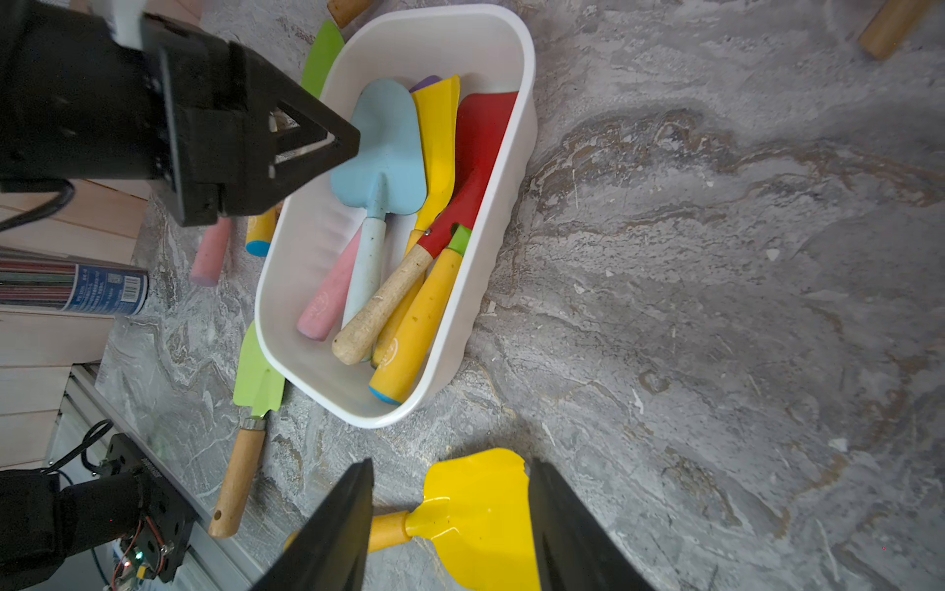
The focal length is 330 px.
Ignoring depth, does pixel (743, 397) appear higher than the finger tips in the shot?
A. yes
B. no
A.
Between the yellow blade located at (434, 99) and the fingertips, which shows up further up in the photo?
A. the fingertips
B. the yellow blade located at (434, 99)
B.
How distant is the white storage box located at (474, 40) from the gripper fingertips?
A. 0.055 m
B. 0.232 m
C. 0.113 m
B.
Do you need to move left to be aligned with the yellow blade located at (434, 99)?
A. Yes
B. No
A.
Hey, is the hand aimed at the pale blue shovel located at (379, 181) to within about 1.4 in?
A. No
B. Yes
A.
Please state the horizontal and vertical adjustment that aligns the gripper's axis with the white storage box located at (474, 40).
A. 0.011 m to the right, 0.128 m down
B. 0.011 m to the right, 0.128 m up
B.
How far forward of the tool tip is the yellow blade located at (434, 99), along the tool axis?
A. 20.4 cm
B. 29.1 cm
A.
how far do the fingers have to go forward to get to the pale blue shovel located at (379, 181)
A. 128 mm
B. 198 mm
B.
